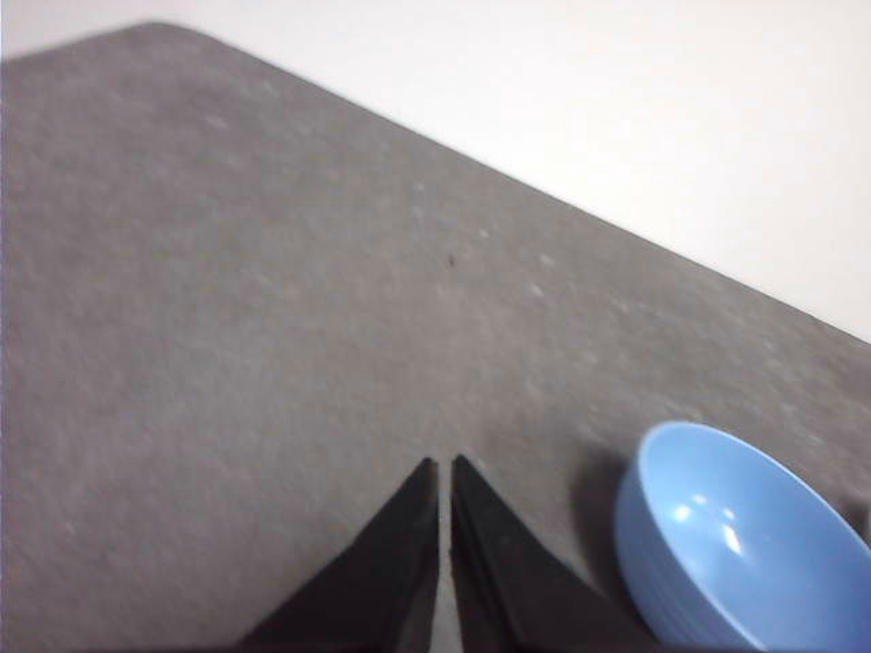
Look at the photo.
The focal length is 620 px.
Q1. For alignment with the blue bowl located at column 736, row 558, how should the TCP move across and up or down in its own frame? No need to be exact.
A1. 0.15 m to the right / 0.15 m down

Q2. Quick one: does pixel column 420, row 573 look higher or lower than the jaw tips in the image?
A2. lower

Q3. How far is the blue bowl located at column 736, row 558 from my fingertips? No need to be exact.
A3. 0.26 m

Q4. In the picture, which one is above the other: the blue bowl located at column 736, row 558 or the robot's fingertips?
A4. the robot's fingertips

